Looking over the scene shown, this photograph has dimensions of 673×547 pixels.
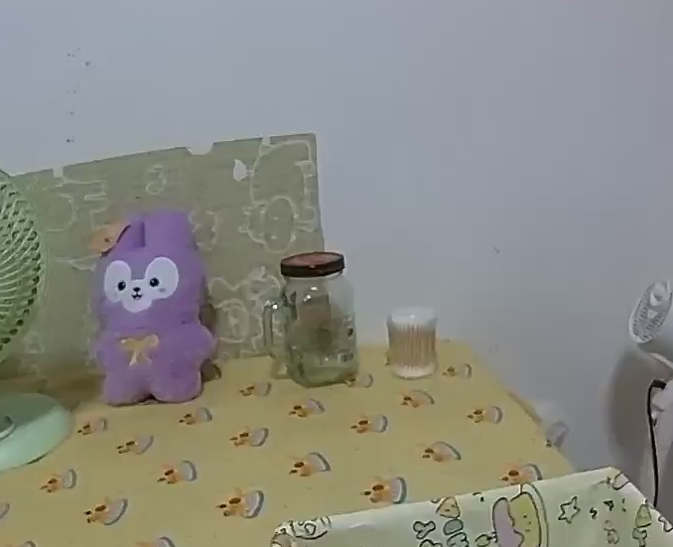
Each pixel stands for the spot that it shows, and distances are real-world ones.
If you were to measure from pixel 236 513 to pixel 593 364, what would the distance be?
24.60 inches

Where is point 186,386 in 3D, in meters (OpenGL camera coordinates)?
(-0.168, -0.125, -0.662)

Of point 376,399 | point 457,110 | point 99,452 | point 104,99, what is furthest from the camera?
point 457,110

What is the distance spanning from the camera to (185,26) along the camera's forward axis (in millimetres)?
688

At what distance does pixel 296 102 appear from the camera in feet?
2.385

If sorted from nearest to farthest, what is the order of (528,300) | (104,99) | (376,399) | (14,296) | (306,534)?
(306,534) → (14,296) → (376,399) → (104,99) → (528,300)

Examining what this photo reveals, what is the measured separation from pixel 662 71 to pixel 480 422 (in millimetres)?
606

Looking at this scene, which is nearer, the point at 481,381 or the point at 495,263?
the point at 481,381

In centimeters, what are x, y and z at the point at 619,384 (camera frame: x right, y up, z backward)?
(44.6, -15.5, -87.3)

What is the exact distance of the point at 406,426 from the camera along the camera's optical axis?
0.573 metres

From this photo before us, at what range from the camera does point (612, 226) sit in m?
0.818

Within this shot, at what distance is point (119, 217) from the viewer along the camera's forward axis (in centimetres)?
72.2

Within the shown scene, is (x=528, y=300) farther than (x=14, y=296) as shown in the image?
Yes

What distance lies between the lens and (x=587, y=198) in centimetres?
80.4

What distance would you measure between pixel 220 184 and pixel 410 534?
0.541m

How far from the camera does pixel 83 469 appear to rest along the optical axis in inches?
20.63

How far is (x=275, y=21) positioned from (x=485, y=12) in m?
0.269

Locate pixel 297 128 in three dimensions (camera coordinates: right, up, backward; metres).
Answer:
(-0.044, 0.178, -0.733)

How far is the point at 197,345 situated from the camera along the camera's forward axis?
2.195 ft

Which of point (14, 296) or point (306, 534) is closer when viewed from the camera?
point (306, 534)

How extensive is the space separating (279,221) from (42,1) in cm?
41.8

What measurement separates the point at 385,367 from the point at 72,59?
538mm

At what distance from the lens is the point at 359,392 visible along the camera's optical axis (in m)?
0.658
